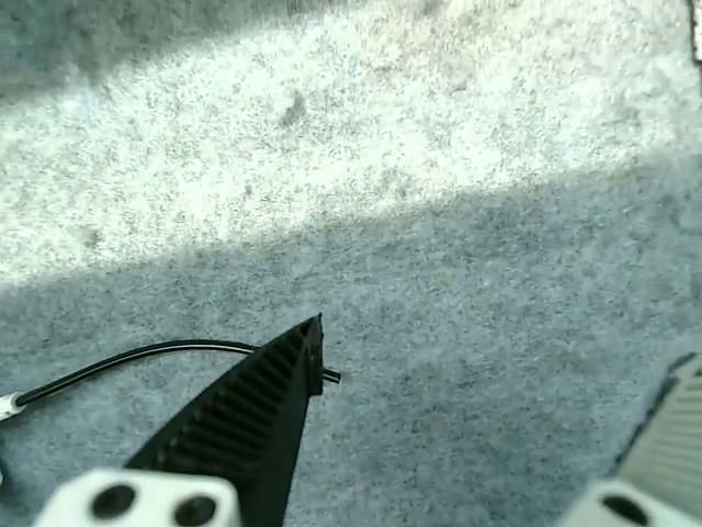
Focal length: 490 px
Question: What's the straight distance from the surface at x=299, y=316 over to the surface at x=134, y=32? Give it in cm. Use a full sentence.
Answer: The direct distance between the surface at x=299, y=316 and the surface at x=134, y=32 works out to 10.7 cm.

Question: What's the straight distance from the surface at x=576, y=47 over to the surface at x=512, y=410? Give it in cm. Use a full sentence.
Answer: The direct distance between the surface at x=576, y=47 and the surface at x=512, y=410 works out to 13.4 cm.

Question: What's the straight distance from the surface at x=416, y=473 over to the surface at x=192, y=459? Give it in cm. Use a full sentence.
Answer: The direct distance between the surface at x=416, y=473 and the surface at x=192, y=459 works out to 15.4 cm.

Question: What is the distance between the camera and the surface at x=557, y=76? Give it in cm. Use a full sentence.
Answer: The distance from the camera to the surface at x=557, y=76 is 15.2 cm.

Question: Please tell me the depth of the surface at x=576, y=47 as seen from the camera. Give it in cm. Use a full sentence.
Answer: The image puts the surface at x=576, y=47 at a depth of 14.9 cm.

